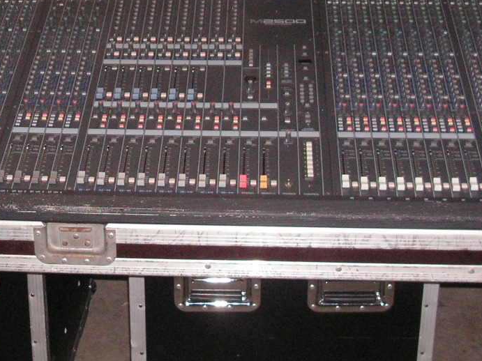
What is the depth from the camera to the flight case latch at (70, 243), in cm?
175.5
